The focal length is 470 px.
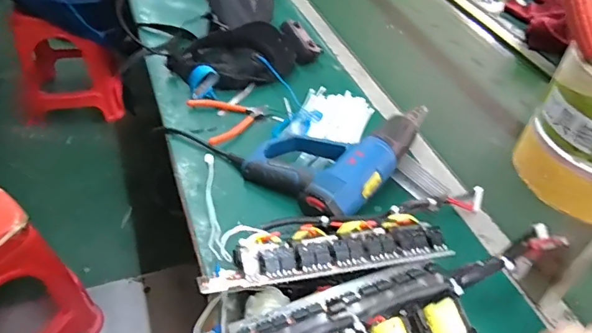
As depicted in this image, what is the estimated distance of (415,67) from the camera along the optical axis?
114.3cm

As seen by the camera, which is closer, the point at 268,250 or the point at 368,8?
the point at 268,250

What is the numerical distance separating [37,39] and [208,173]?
1.25 m

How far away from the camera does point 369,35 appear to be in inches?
45.79

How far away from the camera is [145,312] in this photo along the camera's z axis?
4.645ft

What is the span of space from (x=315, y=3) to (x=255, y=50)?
0.32m

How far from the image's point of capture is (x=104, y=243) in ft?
5.05

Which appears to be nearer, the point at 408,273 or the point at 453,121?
the point at 408,273

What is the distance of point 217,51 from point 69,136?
3.667ft

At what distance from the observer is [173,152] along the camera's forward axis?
0.78 m

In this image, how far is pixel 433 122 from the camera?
45.41 inches

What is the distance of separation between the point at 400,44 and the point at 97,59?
1.30 meters

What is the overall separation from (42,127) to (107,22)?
0.52 metres

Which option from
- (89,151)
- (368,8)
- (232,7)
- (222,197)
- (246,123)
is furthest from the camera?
(89,151)

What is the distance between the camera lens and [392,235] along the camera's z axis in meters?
0.57

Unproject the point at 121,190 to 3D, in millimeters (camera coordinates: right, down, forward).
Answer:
(-640, 88, 1735)

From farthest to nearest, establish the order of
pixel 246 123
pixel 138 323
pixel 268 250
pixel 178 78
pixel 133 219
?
pixel 133 219 > pixel 138 323 > pixel 178 78 > pixel 246 123 > pixel 268 250

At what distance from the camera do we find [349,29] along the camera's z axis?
1.18 m

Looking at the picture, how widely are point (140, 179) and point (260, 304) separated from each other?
4.336 feet

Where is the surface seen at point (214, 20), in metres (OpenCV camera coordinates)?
(-0.176, -0.318, 1.028)

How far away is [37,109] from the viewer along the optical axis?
180.2 cm

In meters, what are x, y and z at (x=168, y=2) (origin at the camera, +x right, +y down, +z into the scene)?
(-0.314, -0.406, 1.167)
